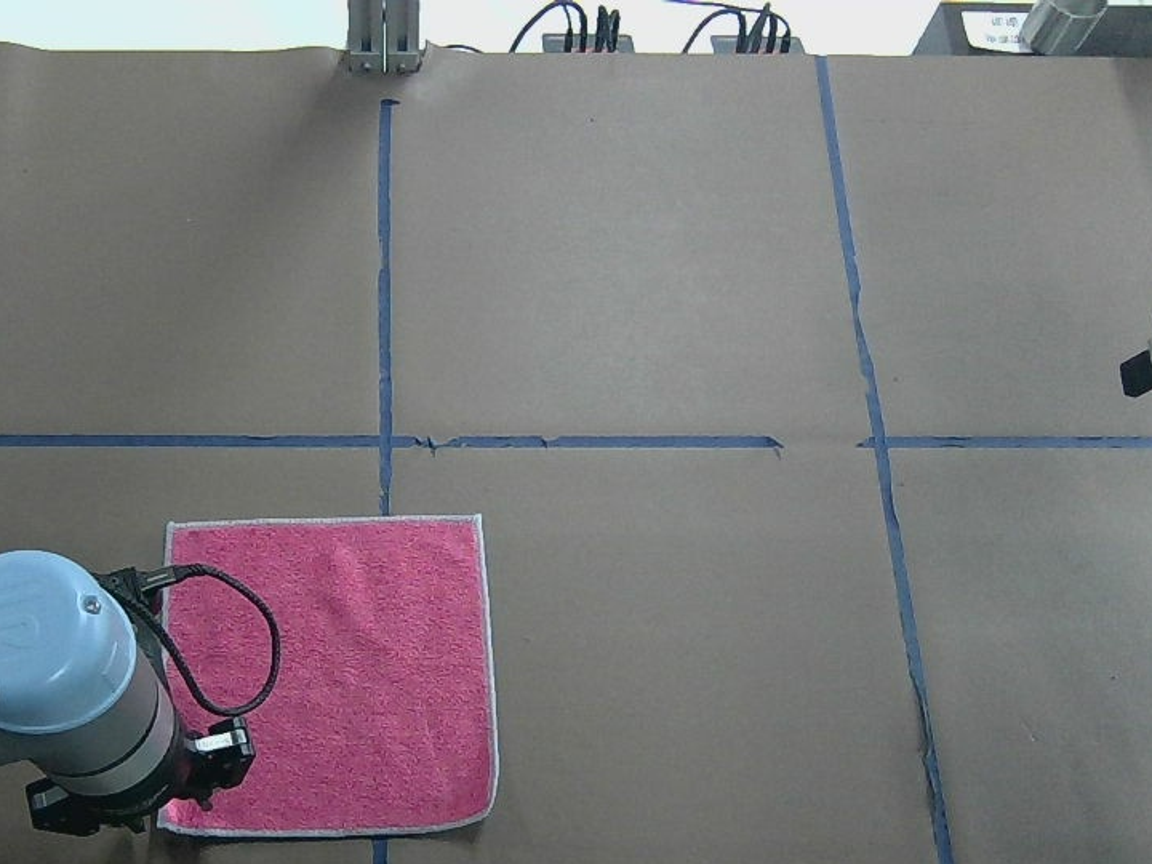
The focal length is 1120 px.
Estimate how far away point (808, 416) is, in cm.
90.8
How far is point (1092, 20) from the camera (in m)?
1.078
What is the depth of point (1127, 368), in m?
0.639
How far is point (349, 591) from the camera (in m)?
0.845
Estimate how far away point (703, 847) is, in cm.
79.0
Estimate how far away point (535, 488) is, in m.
0.889
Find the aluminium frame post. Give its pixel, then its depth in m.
(383, 36), 0.991 m
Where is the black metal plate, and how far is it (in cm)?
(994, 28), 109.8 cm
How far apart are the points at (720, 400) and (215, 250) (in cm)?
44.6
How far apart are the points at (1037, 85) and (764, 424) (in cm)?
45.7
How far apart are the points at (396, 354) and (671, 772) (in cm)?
40.1
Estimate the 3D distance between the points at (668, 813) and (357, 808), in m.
0.220
